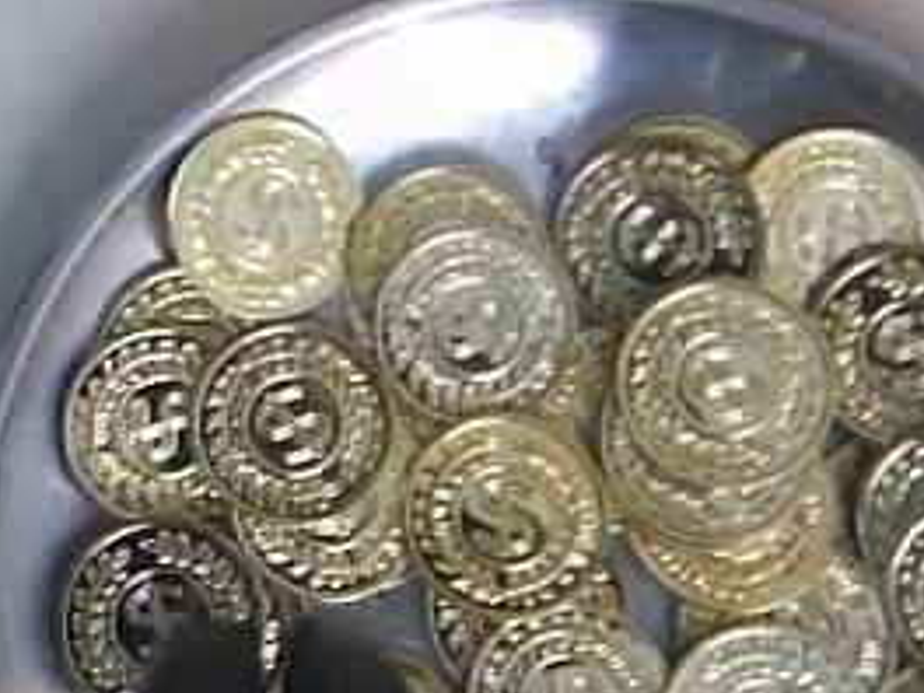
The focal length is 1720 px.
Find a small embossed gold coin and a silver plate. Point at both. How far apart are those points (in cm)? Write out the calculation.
Small embossed gold coin: at (260, 201), depth ≈ 29.3 cm
Silver plate: at (502, 68), depth ≈ 29.7 cm
Gap in the image plane ≈ 4.8 cm
Depth gap = 29.7 − 29.3 = 0.4 cm
Distance = √(gap in the image plane² + depth gap²) = √(4.8² + 0.4²) = 4.8 cm
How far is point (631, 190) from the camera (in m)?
0.291
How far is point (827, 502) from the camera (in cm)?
28.4
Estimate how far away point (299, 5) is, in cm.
30.5
